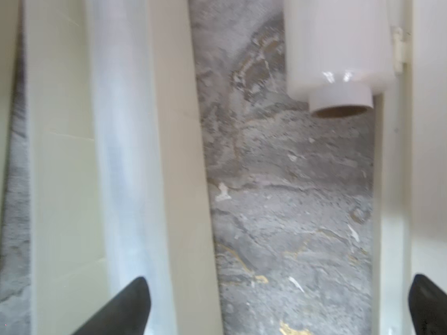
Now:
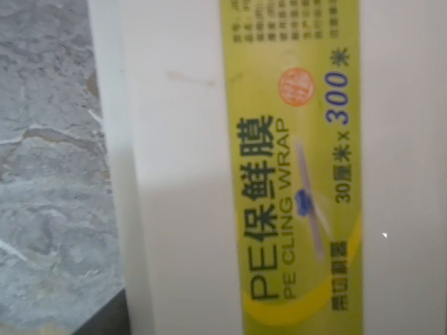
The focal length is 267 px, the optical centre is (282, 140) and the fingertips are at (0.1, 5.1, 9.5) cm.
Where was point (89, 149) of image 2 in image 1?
[344, 243]
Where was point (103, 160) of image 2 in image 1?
[349, 249]
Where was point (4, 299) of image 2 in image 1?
[288, 310]
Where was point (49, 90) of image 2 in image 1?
[332, 212]
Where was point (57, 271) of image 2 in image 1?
[316, 301]
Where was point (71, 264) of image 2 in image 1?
[324, 299]
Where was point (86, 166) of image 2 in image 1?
[341, 250]
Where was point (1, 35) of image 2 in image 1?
[317, 186]
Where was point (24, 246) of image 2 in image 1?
[304, 284]
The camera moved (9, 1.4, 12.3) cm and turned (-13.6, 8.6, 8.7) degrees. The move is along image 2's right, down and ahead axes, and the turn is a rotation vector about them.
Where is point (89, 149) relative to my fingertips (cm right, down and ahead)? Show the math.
In image 1: (344, 243)
Lens distortion: small
Corrected for the turn = (344, 243) rotated by (13.6, -8.6, -8.7) degrees = (310, 167)
Parallax in x = 310 − 89 = 221 px
Pixels from centre = 310 − 282 = 28 px
Depth = (focal length × move right − pixels from centre × move ahead) / parallax = (267 × 9 − 28 × 12.3) / 221 = (2403 − 344.4) / 221 = 2058.6 / 221 = 9.3 cm
Right of the camera = (x − centre x) × depth / focal length = (89 − 282) × 9.3 / 267 = -6.7 cm
Down from the camera = (y − centre y) × depth / focal length = (149 − 140) × 9.3 / 267 = 0.3 cm
From the fingertips = (right, down, depth) − fingertips = (-6.7, 0.3, 9.3) − (0.1, 5.1, 9.5) = (-6.8, -4.8, -0.2) cm
Between the fingers? no
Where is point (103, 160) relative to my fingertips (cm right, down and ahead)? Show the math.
In image 1: (349, 249)
Lens distortion: small
Corrected for the turn = (349, 249) rotated by (13.6, -8.6, -8.7) degrees = (315, 171)
Parallax in x = 315 − 103 = 212 px
Pixels from centre = 315 − 282 = 33 px
Depth = (focal length × move right − pixels from centre × move ahead) / parallax = (267 × 9 − 33 × 12.3) / 212 = (2403 − 405.9) / 212 = 1997.1 / 212 = 9.4 cm
Right of the camera = (x − centre x) × depth / focal length = (103 − 282) × 9.4 / 267 = -6.3 cm
Down from the camera = (y − centre y) × depth / focal length = (160 − 140) × 9.4 / 267 = 0.7 cm
From the fingertips = (right, down, depth) − fingertips = (-6.3, 0.7, 9.4) − (0.1, 5.1, 9.5) = (-6.4, -4.4, -0.1) cm
Between the fingers? no
